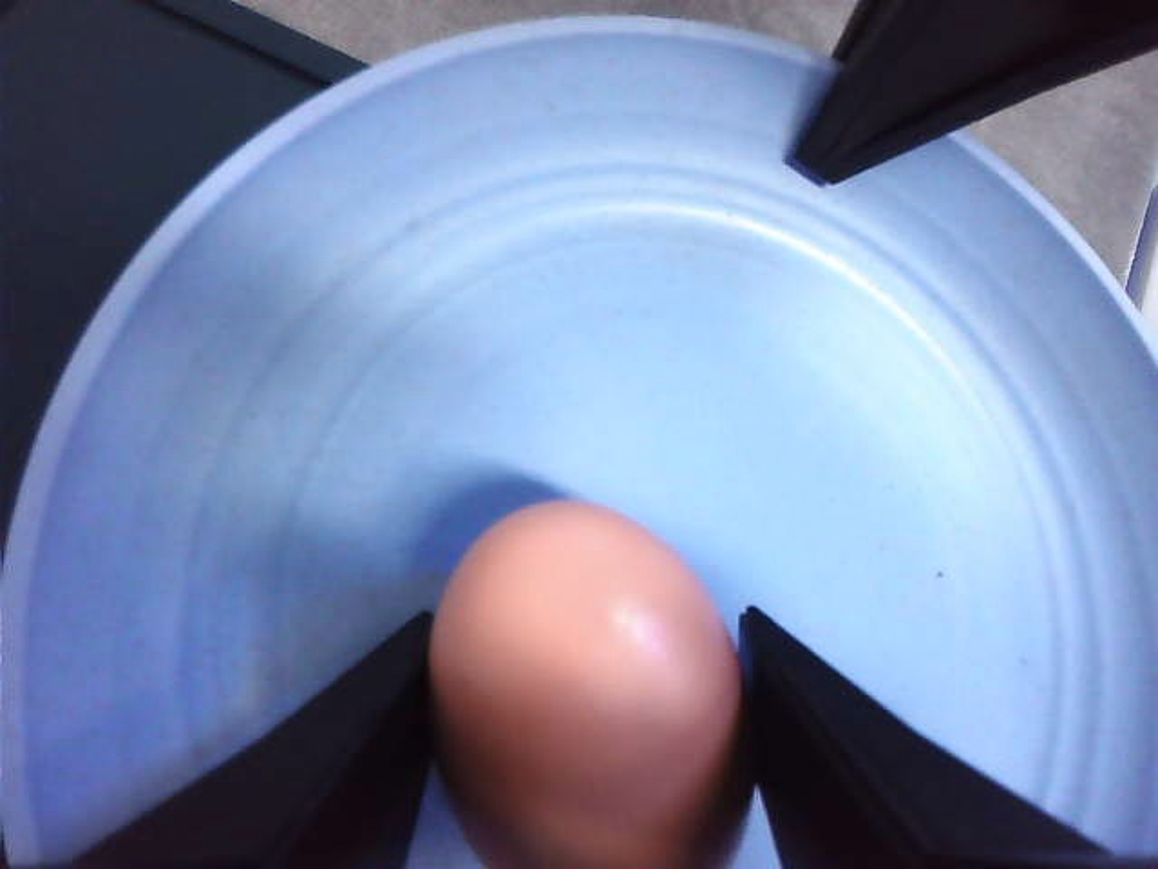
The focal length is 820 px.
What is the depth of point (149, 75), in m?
0.26
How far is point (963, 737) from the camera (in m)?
0.15
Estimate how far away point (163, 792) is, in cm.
10.9
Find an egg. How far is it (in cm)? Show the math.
Location: (590, 678)
Edges: (431, 685), (740, 685)
Size in the image = 740 - 431 = 309 px
Real size: about 3.9 cm
Depth = focal length * real size / size in the image = 820 * 3.9 / 309 = 10.3 cm
